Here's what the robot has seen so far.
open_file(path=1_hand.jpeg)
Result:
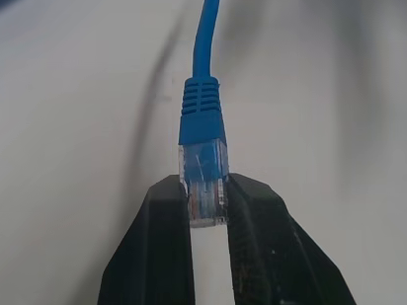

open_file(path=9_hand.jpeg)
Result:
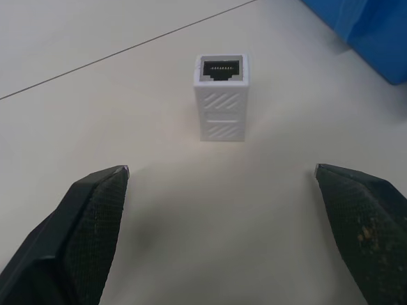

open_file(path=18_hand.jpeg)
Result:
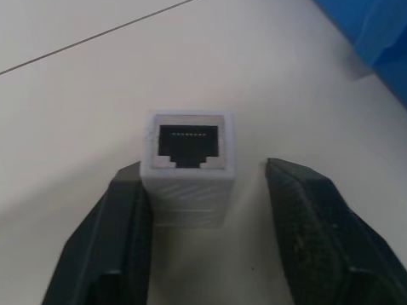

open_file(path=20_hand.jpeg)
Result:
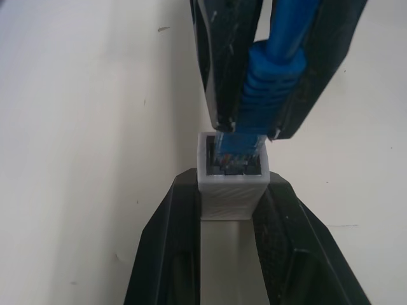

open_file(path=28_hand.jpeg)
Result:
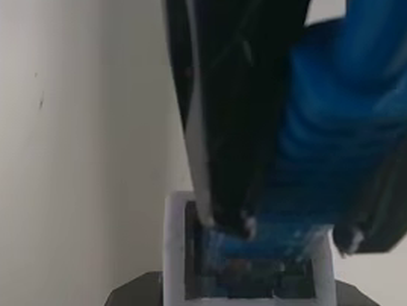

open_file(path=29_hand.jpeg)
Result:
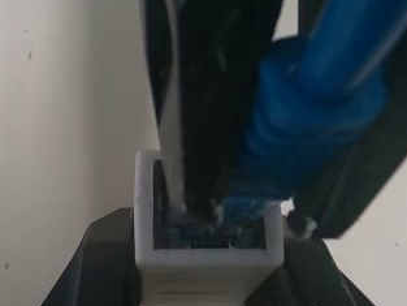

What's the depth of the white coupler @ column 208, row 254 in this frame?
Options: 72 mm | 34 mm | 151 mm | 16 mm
72 mm
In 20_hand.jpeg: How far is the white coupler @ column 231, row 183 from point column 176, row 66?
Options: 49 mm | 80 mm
80 mm
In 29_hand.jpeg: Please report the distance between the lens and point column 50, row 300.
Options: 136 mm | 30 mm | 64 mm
64 mm
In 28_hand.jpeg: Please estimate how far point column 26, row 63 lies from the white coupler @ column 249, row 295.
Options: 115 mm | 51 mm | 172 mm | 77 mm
77 mm
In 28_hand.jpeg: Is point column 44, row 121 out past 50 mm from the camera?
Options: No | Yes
Yes
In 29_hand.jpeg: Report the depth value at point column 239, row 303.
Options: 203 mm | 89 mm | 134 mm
89 mm
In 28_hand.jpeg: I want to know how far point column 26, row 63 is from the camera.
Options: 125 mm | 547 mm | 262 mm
125 mm
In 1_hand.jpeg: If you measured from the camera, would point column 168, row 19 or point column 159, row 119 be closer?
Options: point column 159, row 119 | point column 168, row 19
point column 159, row 119
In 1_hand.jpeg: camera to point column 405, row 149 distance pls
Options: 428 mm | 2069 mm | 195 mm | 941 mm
195 mm
